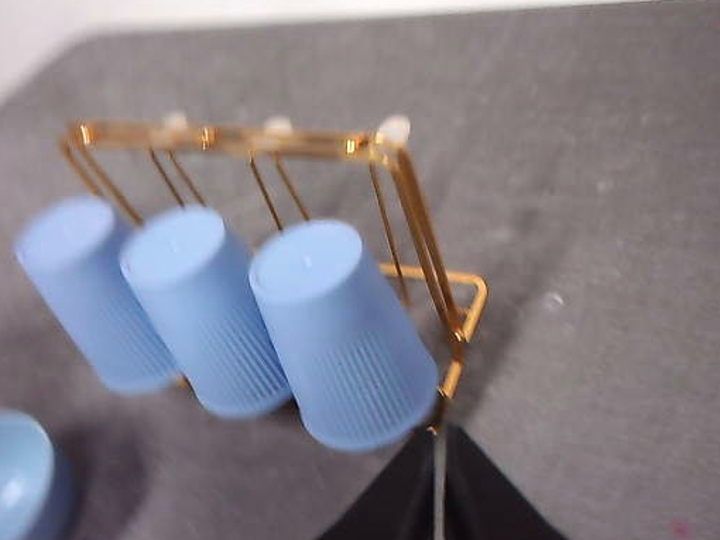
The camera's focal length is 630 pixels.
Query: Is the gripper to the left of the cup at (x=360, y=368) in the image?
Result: Nope
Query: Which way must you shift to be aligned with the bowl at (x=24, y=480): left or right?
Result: Left
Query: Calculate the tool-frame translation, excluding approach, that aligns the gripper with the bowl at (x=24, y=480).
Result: Left by 27.3 cm, then down by 19.5 cm
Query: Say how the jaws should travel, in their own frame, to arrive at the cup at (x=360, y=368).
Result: Left by 3.7 cm, then down by 7.0 cm, then forward by 16.6 cm
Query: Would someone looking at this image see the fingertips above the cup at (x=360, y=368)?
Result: Nope
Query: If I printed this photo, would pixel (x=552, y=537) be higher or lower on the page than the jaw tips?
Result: Lower
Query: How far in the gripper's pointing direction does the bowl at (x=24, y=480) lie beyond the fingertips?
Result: About 24.6 cm
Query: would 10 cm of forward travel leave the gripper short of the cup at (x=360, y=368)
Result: Yep
